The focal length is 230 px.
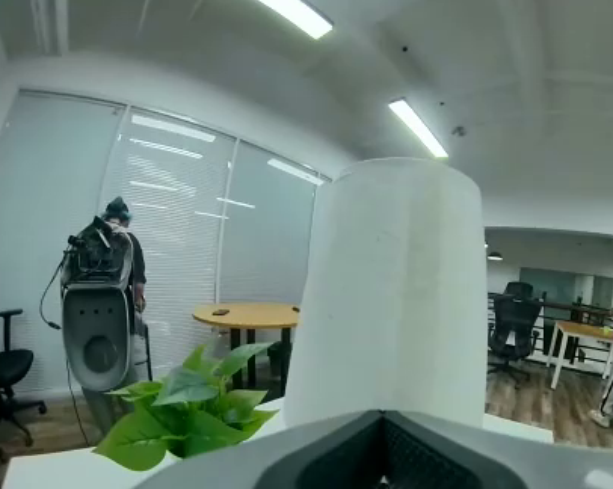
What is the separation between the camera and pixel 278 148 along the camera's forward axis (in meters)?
2.585

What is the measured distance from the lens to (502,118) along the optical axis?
2.232 m

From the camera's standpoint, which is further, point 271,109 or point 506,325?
point 271,109

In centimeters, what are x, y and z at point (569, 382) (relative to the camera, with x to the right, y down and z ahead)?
(292.2, 146.1, 112.8)

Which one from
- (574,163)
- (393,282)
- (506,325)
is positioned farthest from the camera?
(574,163)

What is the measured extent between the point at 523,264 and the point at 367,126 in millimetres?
3492

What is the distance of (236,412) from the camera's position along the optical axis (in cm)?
24.7

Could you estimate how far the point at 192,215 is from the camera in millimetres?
2073

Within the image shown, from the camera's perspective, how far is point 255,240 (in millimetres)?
2407

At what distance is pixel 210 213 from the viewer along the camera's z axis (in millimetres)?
2164

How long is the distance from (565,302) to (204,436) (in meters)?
4.779

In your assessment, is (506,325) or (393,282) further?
(506,325)

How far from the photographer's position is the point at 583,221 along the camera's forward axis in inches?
66.18

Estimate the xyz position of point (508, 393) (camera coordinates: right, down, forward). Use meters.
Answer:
(1.857, 1.375, 1.284)

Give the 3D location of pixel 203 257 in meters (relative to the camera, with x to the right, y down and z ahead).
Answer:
(-0.930, 0.091, 2.100)

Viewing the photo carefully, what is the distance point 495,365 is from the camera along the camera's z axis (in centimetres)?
173.1

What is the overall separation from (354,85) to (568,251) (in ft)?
13.827

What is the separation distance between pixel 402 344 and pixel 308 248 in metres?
2.679

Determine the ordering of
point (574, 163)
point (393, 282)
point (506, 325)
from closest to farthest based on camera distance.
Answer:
point (393, 282) < point (506, 325) < point (574, 163)

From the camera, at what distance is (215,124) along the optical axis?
7.191 feet

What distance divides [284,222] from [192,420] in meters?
2.451

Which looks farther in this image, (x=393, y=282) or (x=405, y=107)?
(x=405, y=107)

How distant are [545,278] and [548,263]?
0.278 metres
